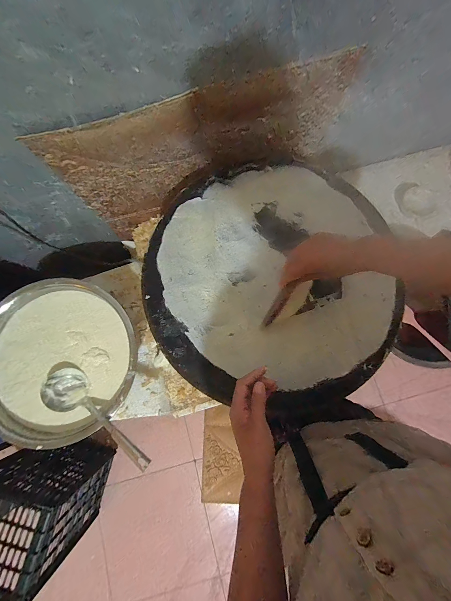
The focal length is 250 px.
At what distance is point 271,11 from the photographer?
1.280 feet

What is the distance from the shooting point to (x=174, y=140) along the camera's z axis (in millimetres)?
573

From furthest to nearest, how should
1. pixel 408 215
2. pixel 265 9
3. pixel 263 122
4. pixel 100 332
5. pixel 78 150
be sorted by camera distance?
pixel 408 215 > pixel 100 332 > pixel 263 122 > pixel 78 150 > pixel 265 9

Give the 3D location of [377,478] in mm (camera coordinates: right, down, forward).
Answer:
(176, 207, 295)

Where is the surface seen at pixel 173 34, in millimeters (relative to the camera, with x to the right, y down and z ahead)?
(-79, -404, 385)

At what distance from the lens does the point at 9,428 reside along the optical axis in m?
0.644

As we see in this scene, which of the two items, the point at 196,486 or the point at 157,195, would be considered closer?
the point at 157,195

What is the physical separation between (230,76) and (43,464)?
147.4 centimetres

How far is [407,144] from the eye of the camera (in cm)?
81.3

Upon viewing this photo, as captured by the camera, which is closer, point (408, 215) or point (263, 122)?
point (263, 122)

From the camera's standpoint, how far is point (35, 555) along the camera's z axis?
786 millimetres

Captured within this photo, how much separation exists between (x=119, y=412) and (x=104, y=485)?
731 mm

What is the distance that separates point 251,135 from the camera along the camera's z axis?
24.05 inches

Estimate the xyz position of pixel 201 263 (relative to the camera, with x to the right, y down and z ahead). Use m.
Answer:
(-0.050, -0.078, 0.533)

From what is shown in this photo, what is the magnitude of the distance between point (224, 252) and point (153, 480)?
126.7 centimetres

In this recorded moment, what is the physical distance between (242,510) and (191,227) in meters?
0.494

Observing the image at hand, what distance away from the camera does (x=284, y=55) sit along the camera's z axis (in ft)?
1.506

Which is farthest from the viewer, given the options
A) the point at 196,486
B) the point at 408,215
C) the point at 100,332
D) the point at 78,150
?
the point at 196,486

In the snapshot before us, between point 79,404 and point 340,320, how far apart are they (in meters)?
0.690

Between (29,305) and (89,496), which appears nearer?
(29,305)

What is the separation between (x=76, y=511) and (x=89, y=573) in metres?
0.375

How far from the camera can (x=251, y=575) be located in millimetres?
291

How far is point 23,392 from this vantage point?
2.195 feet
